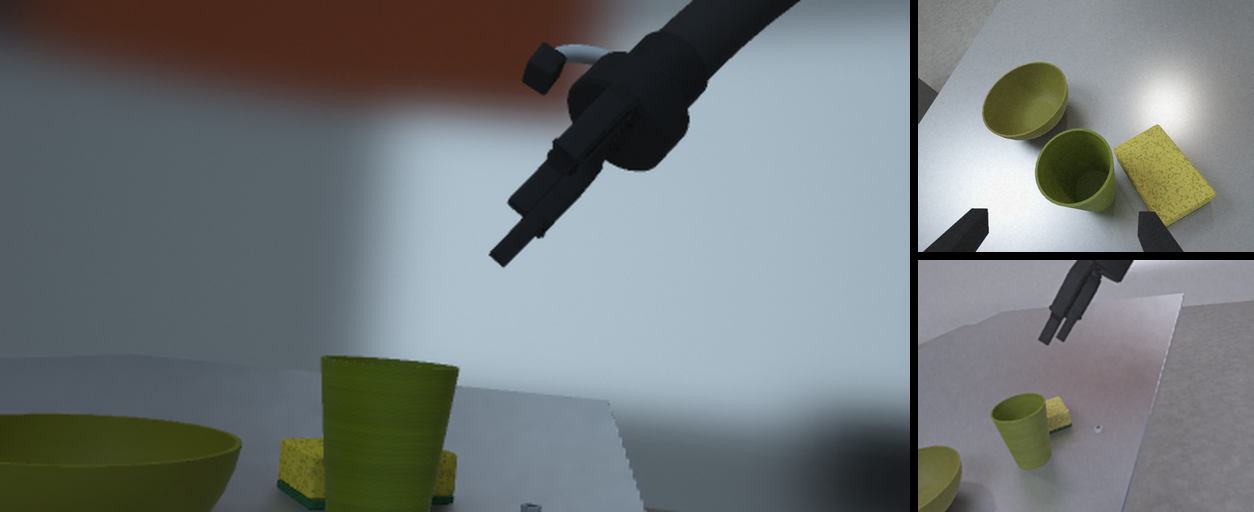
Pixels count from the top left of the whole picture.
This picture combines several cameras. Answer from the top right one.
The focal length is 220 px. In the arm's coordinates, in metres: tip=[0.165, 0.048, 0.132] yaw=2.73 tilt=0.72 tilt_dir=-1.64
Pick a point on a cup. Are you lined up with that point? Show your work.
Cup: at (1077, 171)
Where the gripper would land, going straight down: (1116, 244)
Gap right in the picture ≈ -0.048 m
Gap up in the picture ≈ 0.092 m
Picture right, in the arm's axes = (cos(yaw), sin(yaw)) = (cos(2.73), sin(2.73)) = (-0.916, 0.400)
Picture up, in the arm's axes = (-sin(yaw), cos(yaw)) = (-0.400, -0.916)
Move = gap right × picture right + gap up × picture up = -0.048 × (-0.916, 0.400) + 0.092 × (-0.400, -0.916) = (0.007, -0.103) m
New position = tip + move = (0.165, 0.048) + (0.007, -0.103) = (0.172, -0.055) m
Length of the move = √(0.007² + (-0.103)²) = 0.103 m
Lined up (within 0.02 m)? 0.103 ≥ 0.02, so no
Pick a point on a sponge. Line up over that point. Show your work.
Sponge: at (1163, 175)
Where the gripper would land, going straight down: (1116, 244)
Gap right in the picture ≈ 0.066 m
Gap up in the picture ≈ 0.071 m
Picture right, in the arm's axes = (cos(yaw), sin(yaw)) = (cos(2.73), sin(2.73)) = (-0.916, 0.400)
Picture up, in the arm's axes = (-sin(yaw), cos(yaw)) = (-0.400, -0.916)
Move = gap right × picture right + gap up × picture up = 0.066 × (-0.916, 0.400) + 0.071 × (-0.400, -0.916) = (-0.089, -0.039) m
New position = tip + move = (0.165, 0.048) + (-0.089, -0.039) = (0.076, 0.009) m
Length of the move = √((-0.089)² + (-0.039)²) = 0.097 m
Lined up before the move (within 0.02 m)? 0.097 ≥ 0.02, so no
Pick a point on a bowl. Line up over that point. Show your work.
Bowl: at (1026, 102)
Where the gripper would land, going straight down: (1116, 244)
Gap right in the picture ≈ -0.161 m
Gap up in the picture ≈ 0.245 m
Picture right, in the arm's axes = (cos(yaw), sin(yaw)) = (cos(2.73), sin(2.73)) = (-0.916, 0.400)
Picture up, in the arm's axes = (-sin(yaw), cos(yaw)) = (-0.400, -0.916)
Move = gap right × picture right + gap up × picture up = -0.161 × (-0.916, 0.400) + 0.245 × (-0.400, -0.916) = (0.049, -0.289) m
New position = tip + move = (0.165, 0.048) + (0.049, -0.289) = (0.214, -0.241) m
Length of the move = √(0.049² + (-0.289)²) = 0.293 m
Lined up before the move (within 0.02 m)? 0.293 ≥ 0.02, so no
